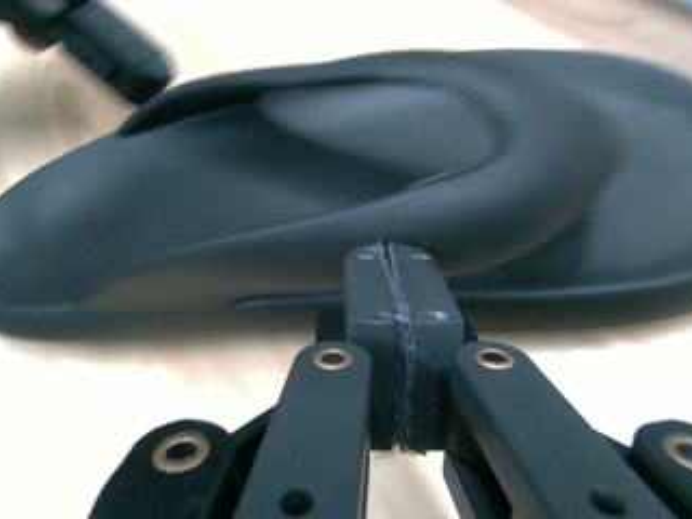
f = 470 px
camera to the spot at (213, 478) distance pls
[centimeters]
5.3 cm
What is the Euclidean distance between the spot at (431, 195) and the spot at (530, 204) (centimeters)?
2.3 cm
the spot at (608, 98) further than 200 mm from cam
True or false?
False
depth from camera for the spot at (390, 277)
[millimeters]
91 mm
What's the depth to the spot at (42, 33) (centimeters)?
18.0 cm
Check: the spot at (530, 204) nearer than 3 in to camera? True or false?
False
